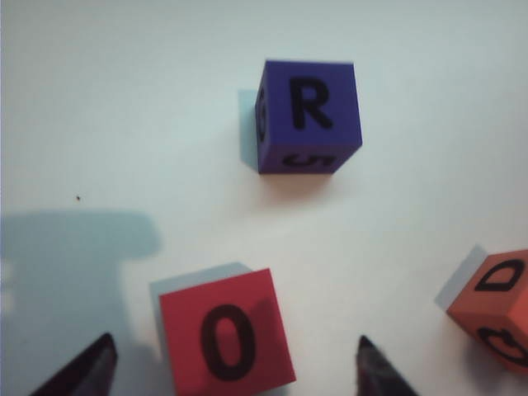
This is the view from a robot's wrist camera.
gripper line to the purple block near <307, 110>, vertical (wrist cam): 2.4 cm up.
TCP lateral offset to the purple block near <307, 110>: 2.7 cm to the right.
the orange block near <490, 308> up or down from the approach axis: Down.
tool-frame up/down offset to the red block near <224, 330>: 5.0 cm down.
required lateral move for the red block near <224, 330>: Left.
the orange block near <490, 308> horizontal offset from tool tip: 12.5 cm to the right.
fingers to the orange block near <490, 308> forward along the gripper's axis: 8.3 cm.
